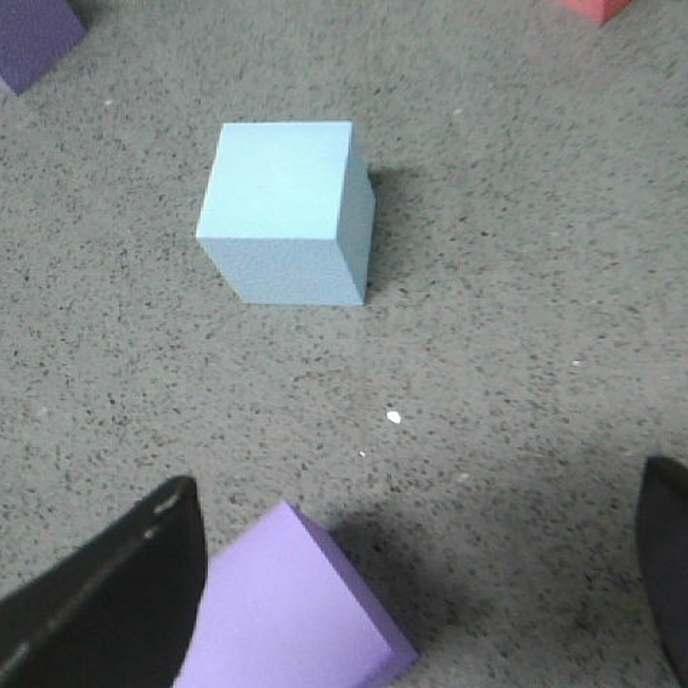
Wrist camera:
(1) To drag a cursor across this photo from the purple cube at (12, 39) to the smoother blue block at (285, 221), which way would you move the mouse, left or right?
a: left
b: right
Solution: b
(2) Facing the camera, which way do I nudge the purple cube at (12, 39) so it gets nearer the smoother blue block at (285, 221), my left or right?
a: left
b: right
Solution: a
